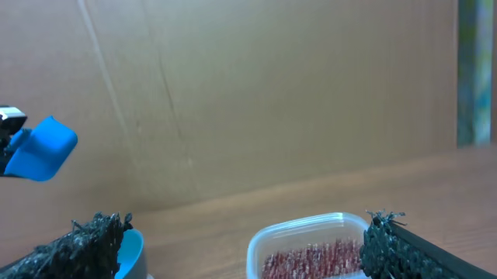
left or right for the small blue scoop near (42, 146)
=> Left.
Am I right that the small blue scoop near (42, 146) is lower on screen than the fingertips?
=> No.
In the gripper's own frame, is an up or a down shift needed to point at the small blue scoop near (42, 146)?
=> Down.
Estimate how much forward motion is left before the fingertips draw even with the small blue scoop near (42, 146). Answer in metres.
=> 0.224 metres.
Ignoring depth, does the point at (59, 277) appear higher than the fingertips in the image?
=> No.
